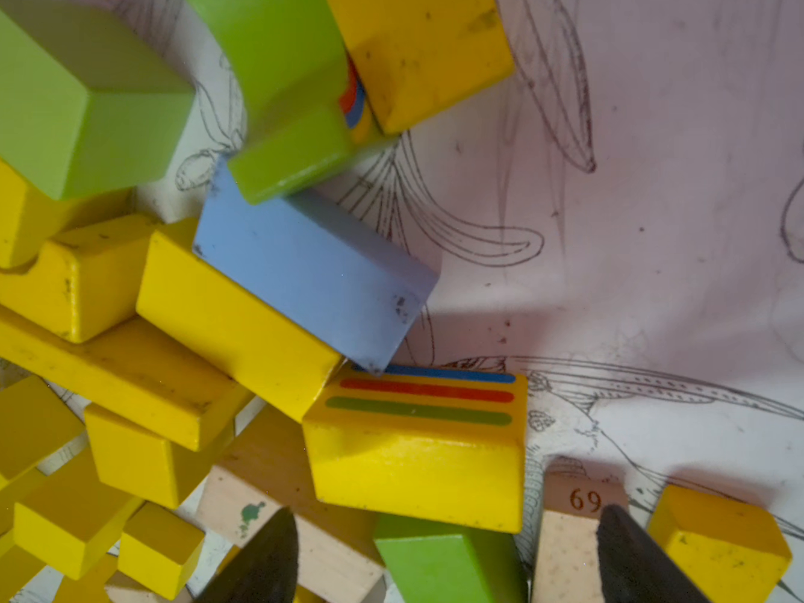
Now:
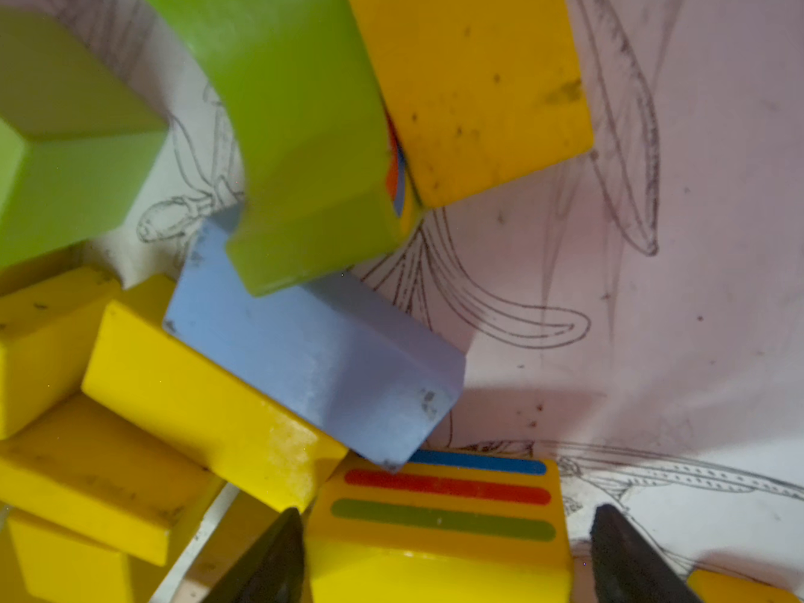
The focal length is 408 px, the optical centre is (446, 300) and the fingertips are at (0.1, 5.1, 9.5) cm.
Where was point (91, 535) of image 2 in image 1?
[142, 423]
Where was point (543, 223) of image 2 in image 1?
[494, 149]
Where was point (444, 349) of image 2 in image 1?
[416, 266]
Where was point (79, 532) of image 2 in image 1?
[134, 421]
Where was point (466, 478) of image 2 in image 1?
[443, 384]
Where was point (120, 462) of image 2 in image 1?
[164, 367]
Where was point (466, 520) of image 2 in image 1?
[436, 411]
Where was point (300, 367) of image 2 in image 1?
[296, 281]
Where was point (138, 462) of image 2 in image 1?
[177, 368]
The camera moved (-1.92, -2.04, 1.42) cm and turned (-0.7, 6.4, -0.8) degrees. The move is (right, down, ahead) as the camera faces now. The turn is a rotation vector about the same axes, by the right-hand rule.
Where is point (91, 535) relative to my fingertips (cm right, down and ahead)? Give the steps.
Match in image 1: (142, 423)
Lens distortion: small
Corrected for the turn = (142, 423) rotated by (0.7, -6.4, 0.8) degrees = (64, 424)
Shift in y = 424 - 535 = -111 px
Pixels from centre = 424 - 300 = 124 px
Depth = (focal length · move down - pixels from centre · move ahead) / shift = (408 · (-2.04) - 124 · 1.42) / (-111) = (-832.32 - 176.08) / (-111) = -1008.4 / (-111) = 9.1 cm
Right of the camera ≈ -7.9 cm
Down from the camera ≈ 4.9 cm
From the fingertips = (right, down, depth) - fingertips = (-7.9, 4.9, 9.1) - (0.1, 5.1, 9.5) = (-8.0, -0.2, -0.4) cm
Is that point where the fingertips would close? no
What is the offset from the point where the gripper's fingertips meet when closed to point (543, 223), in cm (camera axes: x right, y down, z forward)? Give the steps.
Match in image 1: (494, 149)
Lens distortion: small
Corrected for the turn = (494, 149) rotated by (0.7, -6.4, 0.8) degrees = (450, 145)
Shift in x = 450 - 543 = -93 px
Pixels from centre = 450 - 446 = 4 px
Depth = (focal length · move right - pixels from centre · move ahead) / shift = (408 · (-1.92) - 4 · 1.42) / (-93) = (-783.36 - 5.68) / (-93) = -789.04 / (-93) = 8.5 cm
Right of the camera = (x - centre x) · depth / focal length = (543 - 446) · 8.5 / 408 = 2.0 cm
Down from the camera = (y - centre y) · depth / focal length = (223 - 300) · 8.5 / 408 = -1.6 cm
From the fingertips = (right, down, depth) - fingertips = (2.0, -1.6, 8.5) - (0.1, 5.1, 9.5) = (1.9, -6.7, -1.0) cm
Is that point where the fingertips would close? no
